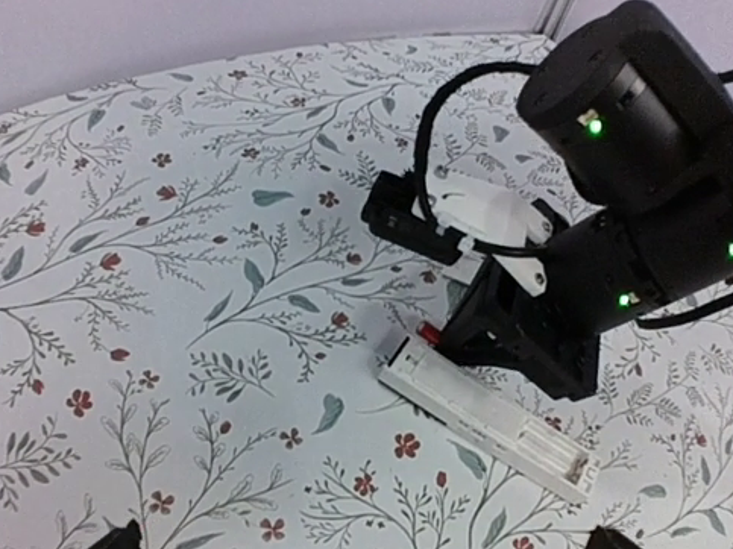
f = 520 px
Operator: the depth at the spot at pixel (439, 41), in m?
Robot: Approximately 0.616 m
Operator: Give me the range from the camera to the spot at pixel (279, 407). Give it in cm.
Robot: Approximately 29.4 cm
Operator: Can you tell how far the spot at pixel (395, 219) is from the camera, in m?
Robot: Approximately 0.243 m
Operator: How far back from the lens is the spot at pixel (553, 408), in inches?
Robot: Approximately 12.9 in
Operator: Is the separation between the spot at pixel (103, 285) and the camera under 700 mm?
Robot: Yes
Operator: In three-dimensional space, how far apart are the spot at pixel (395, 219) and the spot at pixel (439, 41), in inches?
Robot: Approximately 18.4 in
